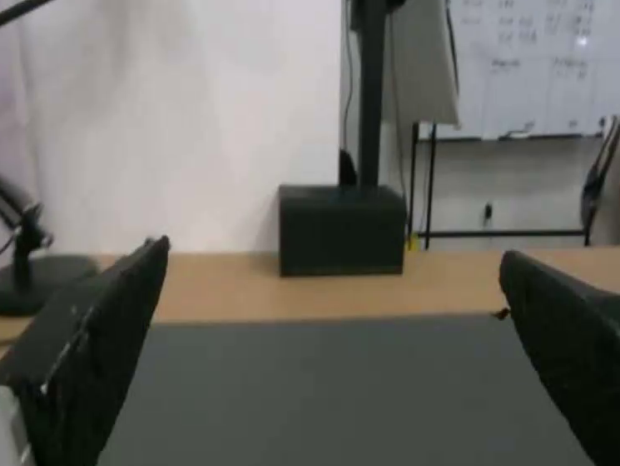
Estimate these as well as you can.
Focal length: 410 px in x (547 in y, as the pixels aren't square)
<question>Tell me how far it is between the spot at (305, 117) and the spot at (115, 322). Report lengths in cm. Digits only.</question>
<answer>66.4</answer>
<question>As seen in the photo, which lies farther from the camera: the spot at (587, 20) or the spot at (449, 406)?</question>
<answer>spot at (587, 20)</answer>
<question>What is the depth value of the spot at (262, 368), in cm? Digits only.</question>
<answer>42.3</answer>
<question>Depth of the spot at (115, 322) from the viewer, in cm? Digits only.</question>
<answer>9.4</answer>
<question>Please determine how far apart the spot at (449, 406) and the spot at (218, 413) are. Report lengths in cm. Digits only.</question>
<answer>21.5</answer>
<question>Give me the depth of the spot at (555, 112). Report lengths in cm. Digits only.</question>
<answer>290.7</answer>
